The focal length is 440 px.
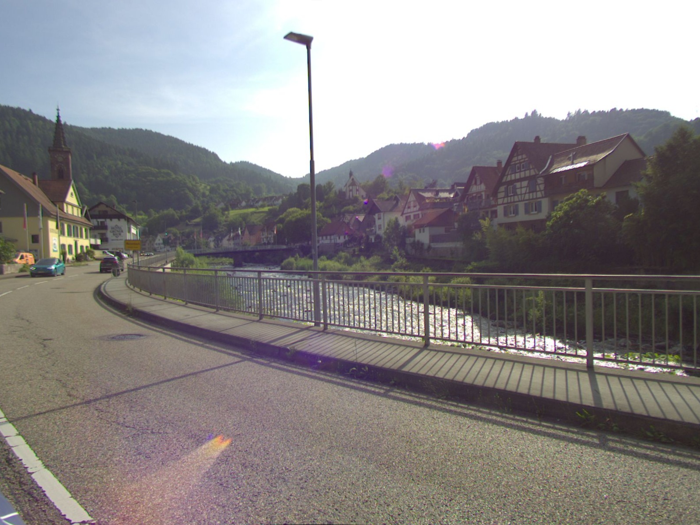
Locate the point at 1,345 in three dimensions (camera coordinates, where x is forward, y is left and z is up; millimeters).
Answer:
(8009, 6750, -1566)

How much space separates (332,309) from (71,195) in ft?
258

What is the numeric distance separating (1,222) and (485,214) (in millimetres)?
69400

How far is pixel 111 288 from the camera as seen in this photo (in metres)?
23.0

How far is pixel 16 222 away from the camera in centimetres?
5658

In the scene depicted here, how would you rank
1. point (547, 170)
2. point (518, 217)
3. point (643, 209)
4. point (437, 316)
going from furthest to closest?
1. point (518, 217)
2. point (547, 170)
3. point (643, 209)
4. point (437, 316)

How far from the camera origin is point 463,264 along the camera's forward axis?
5747cm

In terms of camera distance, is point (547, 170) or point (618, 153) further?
point (547, 170)

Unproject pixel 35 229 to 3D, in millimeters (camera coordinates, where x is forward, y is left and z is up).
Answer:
(57358, 43442, 4492)

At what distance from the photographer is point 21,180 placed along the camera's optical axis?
6175 centimetres

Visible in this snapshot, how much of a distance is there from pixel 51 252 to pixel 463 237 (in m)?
57.4

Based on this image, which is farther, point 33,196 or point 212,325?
point 33,196

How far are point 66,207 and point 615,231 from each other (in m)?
74.9

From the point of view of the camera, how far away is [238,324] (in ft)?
33.4

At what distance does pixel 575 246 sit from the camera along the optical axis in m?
45.1

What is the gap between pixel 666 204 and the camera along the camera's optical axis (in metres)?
34.3

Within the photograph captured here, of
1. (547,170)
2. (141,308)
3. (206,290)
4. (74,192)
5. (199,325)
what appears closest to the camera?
(199,325)

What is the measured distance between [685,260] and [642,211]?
499cm

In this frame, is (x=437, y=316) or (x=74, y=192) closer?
(x=437, y=316)

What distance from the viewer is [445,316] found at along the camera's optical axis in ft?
24.1

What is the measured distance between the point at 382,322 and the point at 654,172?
117 ft

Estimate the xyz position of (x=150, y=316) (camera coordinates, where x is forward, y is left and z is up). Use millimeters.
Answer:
(12278, 5796, -1540)

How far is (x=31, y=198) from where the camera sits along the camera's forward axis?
2224 inches
